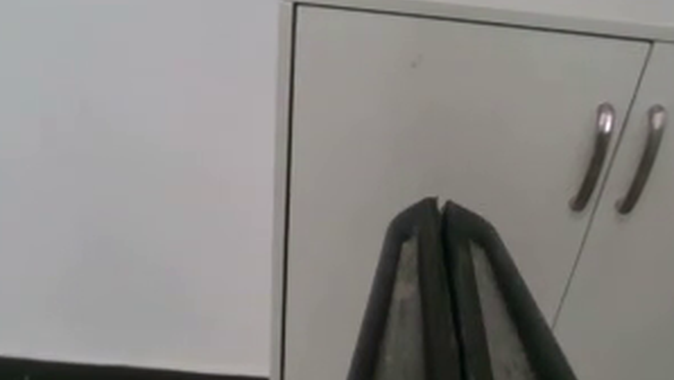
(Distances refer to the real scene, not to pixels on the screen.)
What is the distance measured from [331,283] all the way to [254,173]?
0.30 m

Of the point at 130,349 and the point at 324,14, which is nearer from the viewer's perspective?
the point at 324,14

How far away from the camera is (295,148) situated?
537 millimetres

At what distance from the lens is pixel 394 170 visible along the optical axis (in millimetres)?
553

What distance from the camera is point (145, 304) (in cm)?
101.4

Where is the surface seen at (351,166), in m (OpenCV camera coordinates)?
(0.011, -0.017, 0.550)

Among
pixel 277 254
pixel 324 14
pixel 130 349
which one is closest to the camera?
pixel 324 14

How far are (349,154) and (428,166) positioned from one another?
5.9 centimetres

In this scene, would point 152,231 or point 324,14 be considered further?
point 152,231

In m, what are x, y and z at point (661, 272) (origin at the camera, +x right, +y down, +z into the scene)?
(0.273, 0.069, 0.604)

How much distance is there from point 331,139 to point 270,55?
0.969 ft

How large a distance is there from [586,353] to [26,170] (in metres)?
0.67

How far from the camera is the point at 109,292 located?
1.00 meters

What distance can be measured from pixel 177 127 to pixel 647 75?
1.732ft

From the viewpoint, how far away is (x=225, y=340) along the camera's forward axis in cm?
104.5

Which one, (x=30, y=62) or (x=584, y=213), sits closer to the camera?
(x=584, y=213)

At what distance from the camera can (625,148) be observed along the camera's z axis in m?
0.54

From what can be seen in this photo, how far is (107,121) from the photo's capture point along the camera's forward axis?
2.826 ft

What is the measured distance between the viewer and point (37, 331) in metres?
1.05

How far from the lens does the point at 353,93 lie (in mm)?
517

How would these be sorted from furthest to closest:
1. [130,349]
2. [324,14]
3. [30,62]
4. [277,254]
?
[130,349]
[30,62]
[277,254]
[324,14]

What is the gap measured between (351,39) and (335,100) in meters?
0.04

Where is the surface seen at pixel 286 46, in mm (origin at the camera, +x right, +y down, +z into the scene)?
(-33, -93, 496)
